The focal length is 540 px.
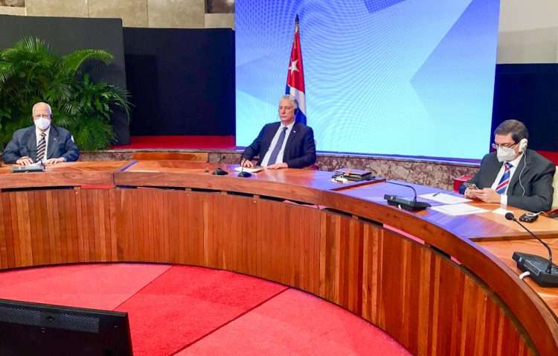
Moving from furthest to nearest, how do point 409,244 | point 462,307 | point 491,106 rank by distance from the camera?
point 491,106, point 409,244, point 462,307

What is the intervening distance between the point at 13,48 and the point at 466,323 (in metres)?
5.94

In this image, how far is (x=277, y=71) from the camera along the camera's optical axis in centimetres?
659

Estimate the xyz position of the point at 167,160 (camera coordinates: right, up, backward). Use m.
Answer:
(-0.94, 0.15, -4.55)

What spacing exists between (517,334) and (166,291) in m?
2.42

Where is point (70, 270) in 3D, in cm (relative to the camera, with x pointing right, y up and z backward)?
(-157, -70, -404)

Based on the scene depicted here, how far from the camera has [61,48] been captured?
271 inches

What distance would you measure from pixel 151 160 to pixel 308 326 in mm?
2273

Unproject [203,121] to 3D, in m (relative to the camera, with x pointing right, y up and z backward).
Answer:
(-1.17, 0.88, -8.28)

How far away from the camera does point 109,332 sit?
4.05 ft

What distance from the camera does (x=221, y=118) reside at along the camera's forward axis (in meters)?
8.28

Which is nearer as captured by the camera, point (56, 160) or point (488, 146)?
point (56, 160)

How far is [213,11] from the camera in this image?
318 inches

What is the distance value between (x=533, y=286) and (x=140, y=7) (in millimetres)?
7427

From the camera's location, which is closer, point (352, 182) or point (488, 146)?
point (352, 182)

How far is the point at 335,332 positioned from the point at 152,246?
5.61 feet

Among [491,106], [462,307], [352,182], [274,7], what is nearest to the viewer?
[462,307]

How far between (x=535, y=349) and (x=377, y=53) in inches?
190

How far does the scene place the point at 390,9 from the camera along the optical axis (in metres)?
5.99

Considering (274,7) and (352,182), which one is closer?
(352,182)

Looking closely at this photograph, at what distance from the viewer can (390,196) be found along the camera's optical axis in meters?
2.89

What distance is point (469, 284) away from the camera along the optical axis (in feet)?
7.29

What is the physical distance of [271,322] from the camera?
10.5ft
